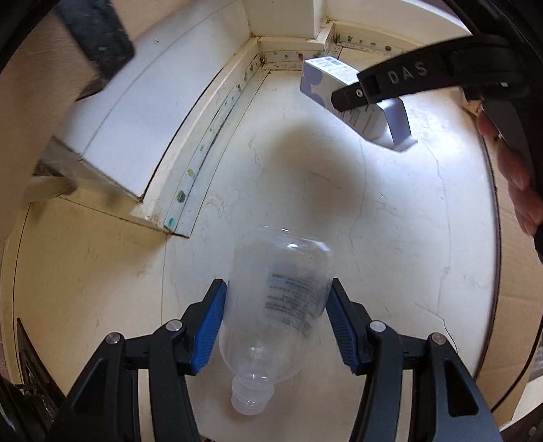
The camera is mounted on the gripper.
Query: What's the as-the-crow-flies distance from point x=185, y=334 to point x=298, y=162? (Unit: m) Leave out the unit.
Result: 0.165
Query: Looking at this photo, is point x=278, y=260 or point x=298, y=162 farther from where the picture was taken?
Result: point x=298, y=162
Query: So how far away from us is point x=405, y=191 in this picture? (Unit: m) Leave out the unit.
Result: 0.172
